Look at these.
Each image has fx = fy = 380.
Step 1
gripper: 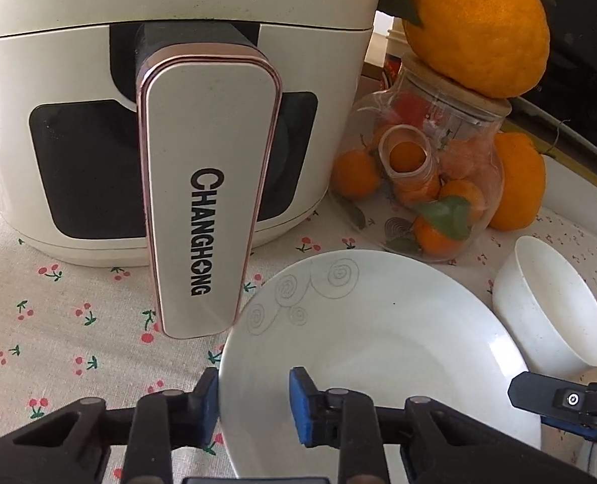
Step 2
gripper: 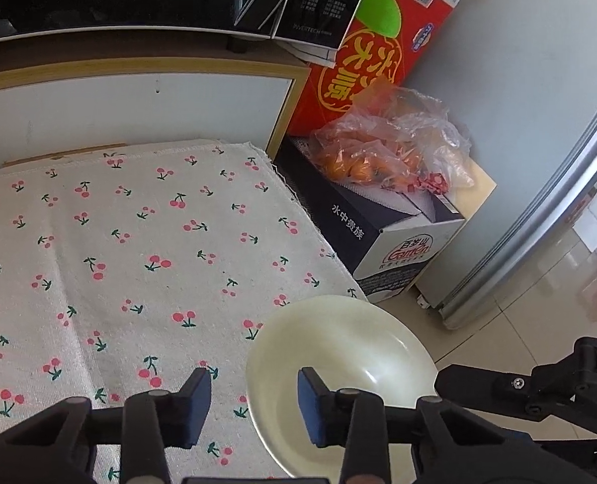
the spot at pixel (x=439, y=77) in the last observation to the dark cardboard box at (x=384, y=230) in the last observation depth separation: 115 mm.
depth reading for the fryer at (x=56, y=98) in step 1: 111 mm.
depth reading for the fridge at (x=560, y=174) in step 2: 489 mm.
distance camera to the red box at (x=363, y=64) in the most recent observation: 521 mm.
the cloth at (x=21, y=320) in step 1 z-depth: 152 mm.
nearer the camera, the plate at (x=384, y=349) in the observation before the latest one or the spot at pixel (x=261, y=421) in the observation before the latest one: The spot at pixel (x=261, y=421) in the observation before the latest one.
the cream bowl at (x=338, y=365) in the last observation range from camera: 201 mm.
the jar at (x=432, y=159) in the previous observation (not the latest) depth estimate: 208 mm.
